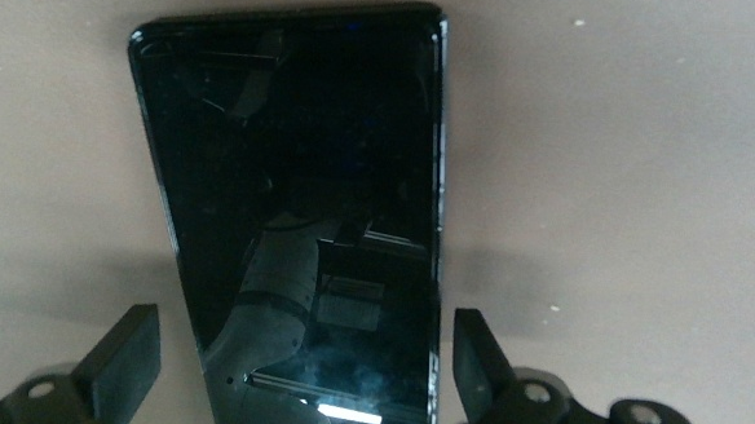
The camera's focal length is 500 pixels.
According to the wrist camera, the phone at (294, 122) sits relative to the claw's center line at 7 cm up.
The phone lies at roughly 12 cm from the camera.
